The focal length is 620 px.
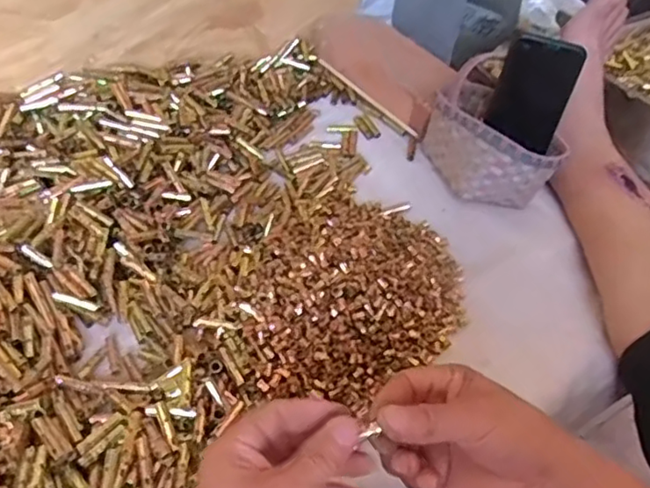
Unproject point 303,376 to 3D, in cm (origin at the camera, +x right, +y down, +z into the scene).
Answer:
(-1.8, 11.0, 51.0)

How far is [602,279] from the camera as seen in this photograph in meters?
0.600

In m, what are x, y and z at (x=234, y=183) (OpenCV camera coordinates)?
(-0.100, -0.066, 0.680)

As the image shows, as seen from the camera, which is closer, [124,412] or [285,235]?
[124,412]

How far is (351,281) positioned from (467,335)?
12.4 cm

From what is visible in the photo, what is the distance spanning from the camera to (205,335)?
0.534 m

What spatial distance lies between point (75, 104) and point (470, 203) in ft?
1.475

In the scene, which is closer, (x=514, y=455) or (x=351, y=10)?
(x=514, y=455)

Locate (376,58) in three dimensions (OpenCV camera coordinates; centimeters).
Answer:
(6.7, -24.3, 80.4)

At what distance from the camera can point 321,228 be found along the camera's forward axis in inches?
24.66

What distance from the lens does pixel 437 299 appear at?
58.8cm

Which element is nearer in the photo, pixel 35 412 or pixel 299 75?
pixel 35 412

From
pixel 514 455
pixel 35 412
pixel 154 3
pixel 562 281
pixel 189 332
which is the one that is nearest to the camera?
pixel 514 455

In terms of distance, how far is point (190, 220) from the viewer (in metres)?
0.628

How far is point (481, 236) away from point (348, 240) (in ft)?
0.483

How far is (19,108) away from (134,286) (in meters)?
0.261

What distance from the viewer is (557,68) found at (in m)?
0.615

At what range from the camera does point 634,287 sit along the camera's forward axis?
563 mm

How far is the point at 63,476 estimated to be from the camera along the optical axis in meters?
0.452

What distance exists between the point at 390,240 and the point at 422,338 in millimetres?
106

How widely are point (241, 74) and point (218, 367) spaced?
1.433 feet

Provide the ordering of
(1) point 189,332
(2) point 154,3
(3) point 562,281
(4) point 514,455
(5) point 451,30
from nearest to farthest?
(4) point 514,455 → (1) point 189,332 → (3) point 562,281 → (2) point 154,3 → (5) point 451,30

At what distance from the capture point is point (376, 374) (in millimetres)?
536
